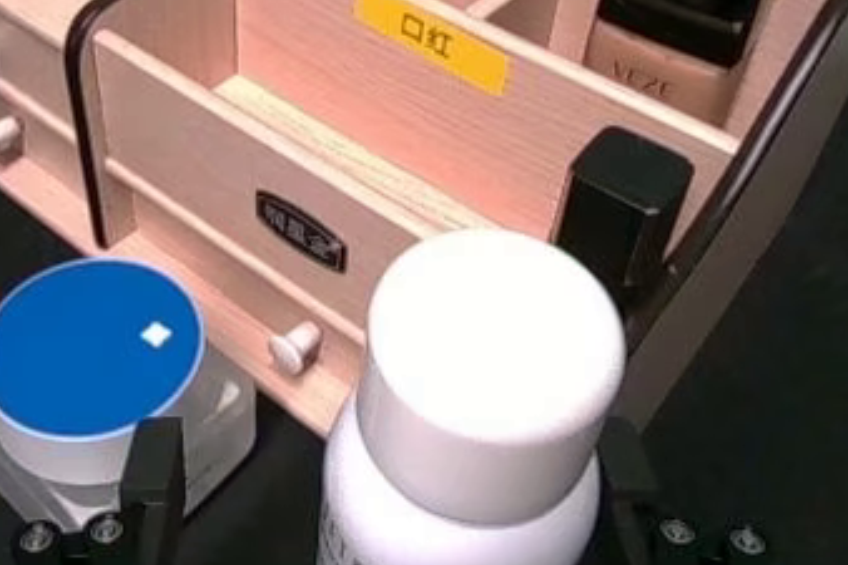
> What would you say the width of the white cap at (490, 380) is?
approximately 1.3 in
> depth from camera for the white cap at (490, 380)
approximately 5.1 in
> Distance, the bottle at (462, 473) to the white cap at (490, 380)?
approximately 0.5 in
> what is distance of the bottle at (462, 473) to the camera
approximately 5.2 in
